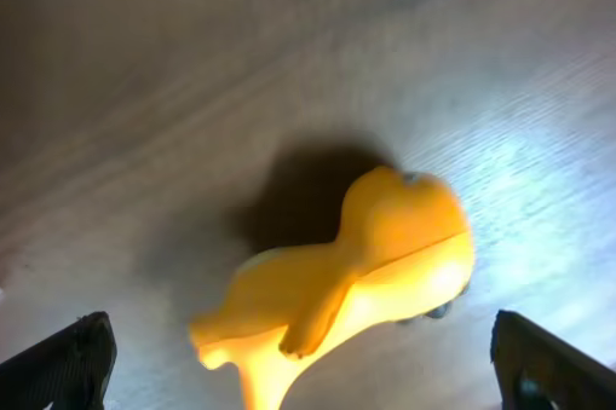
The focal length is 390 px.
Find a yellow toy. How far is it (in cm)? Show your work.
Pixel: (314, 293)
Opposite edges: (238, 367), (458, 202)
Span in pixels = sqrt((458 - 238)**2 + (367 - 202)**2) = 275 px
Physical span ~ 12.3 cm
Depth = focal length * physical span / span in pixels = 390 * 12.3 / 275 = 17.4 cm
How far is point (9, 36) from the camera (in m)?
0.176
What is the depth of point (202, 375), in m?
0.244
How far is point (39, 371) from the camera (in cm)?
7.0
